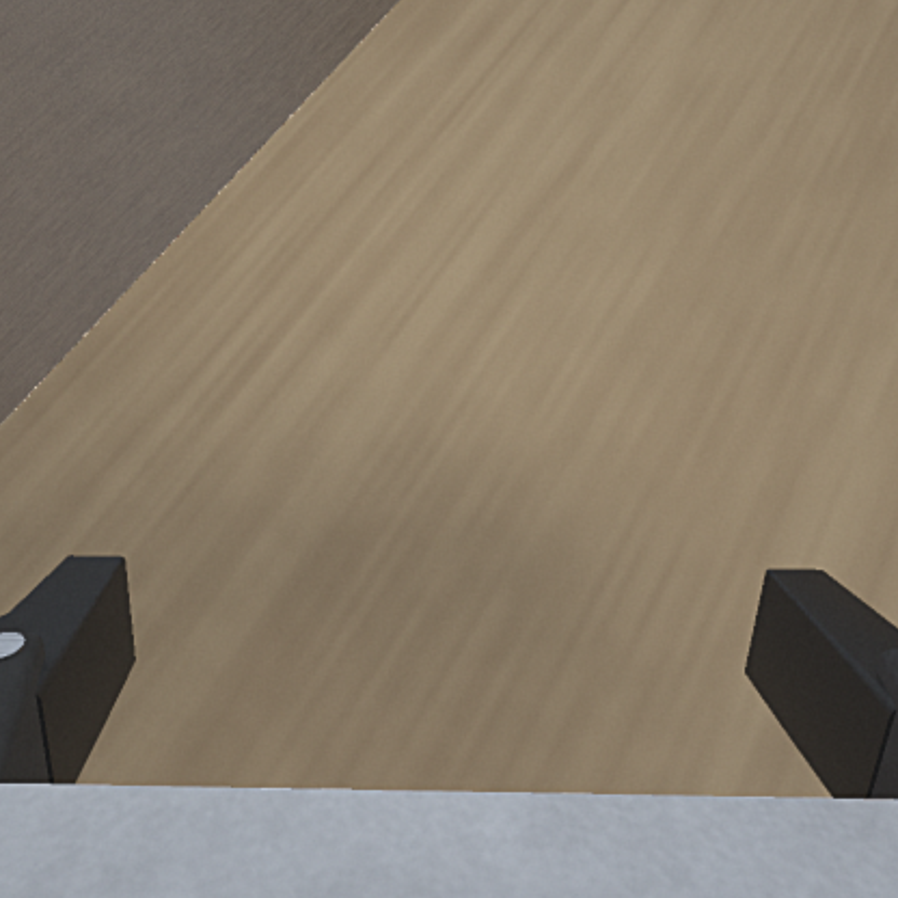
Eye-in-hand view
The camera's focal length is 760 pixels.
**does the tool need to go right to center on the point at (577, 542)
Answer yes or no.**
Yes

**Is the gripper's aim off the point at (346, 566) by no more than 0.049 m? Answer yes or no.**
Yes

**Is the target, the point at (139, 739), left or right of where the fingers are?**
Going by the photo, left.

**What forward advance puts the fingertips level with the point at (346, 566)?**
44 mm along the approach axis.

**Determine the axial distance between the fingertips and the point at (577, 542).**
About 44 mm along the axis.

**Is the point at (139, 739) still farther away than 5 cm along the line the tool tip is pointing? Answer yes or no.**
No

